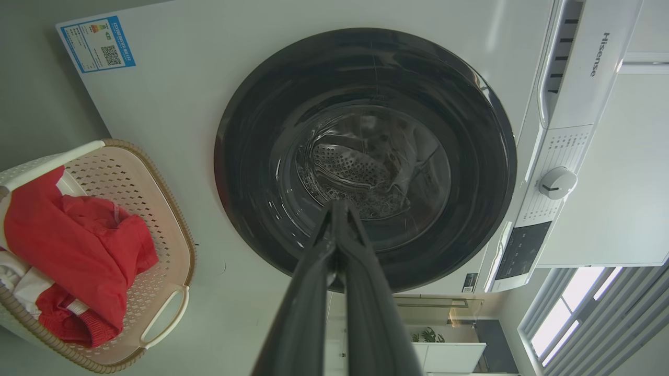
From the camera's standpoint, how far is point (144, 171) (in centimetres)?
40.5

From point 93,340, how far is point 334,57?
0.531m

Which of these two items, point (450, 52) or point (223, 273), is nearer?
point (450, 52)

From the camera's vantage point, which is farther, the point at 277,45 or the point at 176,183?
the point at 176,183

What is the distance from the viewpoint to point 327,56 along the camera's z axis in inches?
13.16

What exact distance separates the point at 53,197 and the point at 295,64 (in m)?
0.408

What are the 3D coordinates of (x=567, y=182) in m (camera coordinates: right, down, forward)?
(0.411, -0.032, 0.436)

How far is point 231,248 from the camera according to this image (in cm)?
54.8

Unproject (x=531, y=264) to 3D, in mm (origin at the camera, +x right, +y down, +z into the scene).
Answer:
(459, 150, 584)

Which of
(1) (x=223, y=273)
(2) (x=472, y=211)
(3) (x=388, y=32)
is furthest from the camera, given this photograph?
(1) (x=223, y=273)

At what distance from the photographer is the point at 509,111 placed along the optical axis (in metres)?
0.368

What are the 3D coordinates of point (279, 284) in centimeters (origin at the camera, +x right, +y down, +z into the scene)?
(-13.2, 19.9, 59.9)

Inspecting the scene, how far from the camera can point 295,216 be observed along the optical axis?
0.519m

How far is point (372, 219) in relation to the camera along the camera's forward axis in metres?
0.518

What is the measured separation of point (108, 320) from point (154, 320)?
0.087 metres

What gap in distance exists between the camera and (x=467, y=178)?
393 millimetres

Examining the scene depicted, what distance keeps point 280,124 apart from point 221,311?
727mm

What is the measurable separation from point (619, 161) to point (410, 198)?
43.9cm

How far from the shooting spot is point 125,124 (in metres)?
0.420

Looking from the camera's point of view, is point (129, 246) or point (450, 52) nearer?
point (450, 52)

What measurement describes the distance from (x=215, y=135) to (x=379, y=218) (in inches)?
13.22

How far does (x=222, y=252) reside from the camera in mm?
558

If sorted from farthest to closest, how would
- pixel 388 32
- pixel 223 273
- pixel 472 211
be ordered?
pixel 223 273 → pixel 472 211 → pixel 388 32
